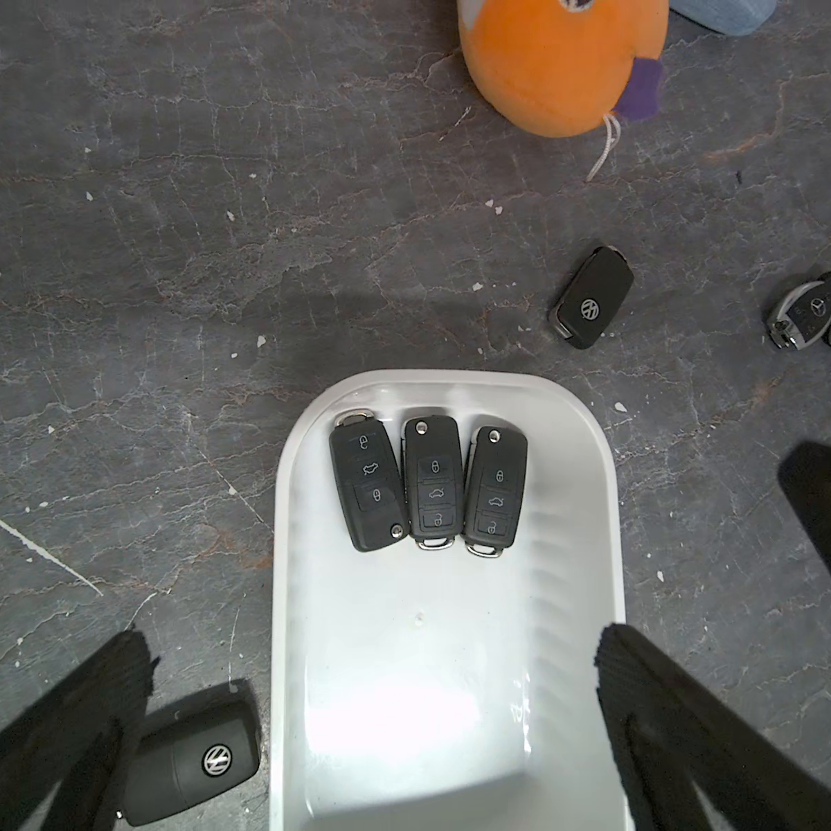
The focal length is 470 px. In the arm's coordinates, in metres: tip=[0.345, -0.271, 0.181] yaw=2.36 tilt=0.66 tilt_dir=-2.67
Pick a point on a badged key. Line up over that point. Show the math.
Badged key: at (594, 306)
Going straight down, the gripper lands at: (303, 545)
Error right in the picture ~ 0.177 m
Error up in the picture ~ 0.132 m
Picture right, in the arm's axes = (cos(yaw), sin(yaw)) = (cos(2.36), sin(2.36)) = (-0.710, 0.704)
Picture up, in the arm's axes = (-sin(yaw), cos(yaw)) = (-0.704, -0.710)
Move = error right * picture right + error up * picture up = 0.177 * (-0.710, 0.704) + 0.132 * (-0.704, -0.710) = (-0.219, 0.031) m
Target = tip + move = (0.345, -0.271) + (-0.219, 0.031) = (0.126, -0.240) m
Length of the move = sqrt((-0.219)**2 + 0.031**2) = 0.221 m
Lined up before moving (within 0.02 m)? 0.221 >= 0.02, so no
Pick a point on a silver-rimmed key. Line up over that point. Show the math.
Silver-rimmed key: at (802, 313)
Going straight down, the gripper lands at: (303, 545)
Error right in the picture ~ 0.351 m
Error up in the picture ~ 0.139 m
Picture right, in the arm's axes = (cos(yaw), sin(yaw)) = (cos(2.36), sin(2.36)) = (-0.710, 0.704)
Picture up, in the arm's axes = (-sin(yaw), cos(yaw)) = (-0.704, -0.710)
Move = error right * picture right + error up * picture up = 0.351 * (-0.710, 0.704) + 0.139 * (-0.704, -0.710) = (-0.347, 0.148) m
Target = tip + move = (0.345, -0.271) + (-0.347, 0.148) = (-0.002, -0.123) m
Length of the move = sqrt((-0.347)**2 + 0.148**2) = 0.377 m
Lined up before moving (within 0.02 m)? 0.377 >= 0.02, so no
